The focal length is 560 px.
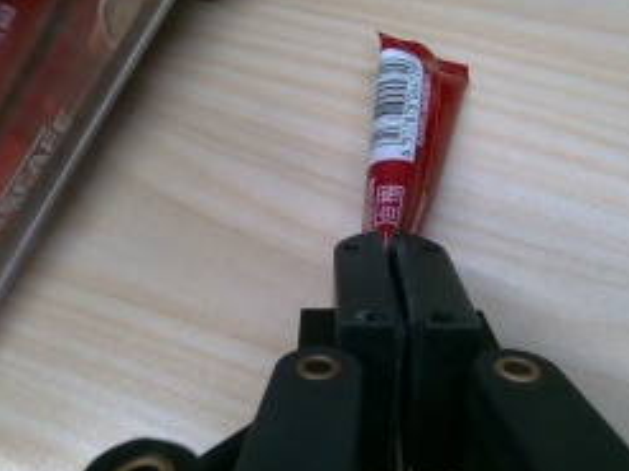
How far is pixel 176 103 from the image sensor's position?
0.498 ft

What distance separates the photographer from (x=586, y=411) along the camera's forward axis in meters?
0.061

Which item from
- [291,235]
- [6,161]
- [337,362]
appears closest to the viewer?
[337,362]

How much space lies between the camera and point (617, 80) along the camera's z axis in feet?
0.460

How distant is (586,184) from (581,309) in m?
0.031

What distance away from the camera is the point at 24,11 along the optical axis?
0.339ft

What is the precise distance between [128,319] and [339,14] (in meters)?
0.101

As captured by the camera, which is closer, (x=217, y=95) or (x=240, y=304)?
(x=240, y=304)

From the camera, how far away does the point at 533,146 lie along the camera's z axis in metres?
0.135

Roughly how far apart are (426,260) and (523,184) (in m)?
0.055

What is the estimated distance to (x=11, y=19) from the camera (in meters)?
0.102

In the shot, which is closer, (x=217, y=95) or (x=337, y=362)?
(x=337, y=362)

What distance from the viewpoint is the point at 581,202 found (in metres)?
0.128

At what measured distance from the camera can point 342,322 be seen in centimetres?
7.6

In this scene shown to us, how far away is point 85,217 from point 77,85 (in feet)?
0.115

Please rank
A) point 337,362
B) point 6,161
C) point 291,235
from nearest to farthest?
point 337,362 → point 6,161 → point 291,235

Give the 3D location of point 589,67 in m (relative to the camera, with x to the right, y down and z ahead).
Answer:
(0.072, -0.044, 0.142)

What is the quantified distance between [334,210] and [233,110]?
0.041 m

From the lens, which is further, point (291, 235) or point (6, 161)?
point (291, 235)

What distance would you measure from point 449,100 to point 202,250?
2.74 inches

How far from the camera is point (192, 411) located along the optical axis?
0.394 ft

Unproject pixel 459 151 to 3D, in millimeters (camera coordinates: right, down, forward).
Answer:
(36, -21, 137)

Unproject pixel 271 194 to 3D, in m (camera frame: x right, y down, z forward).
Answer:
(-0.011, -0.010, 0.138)
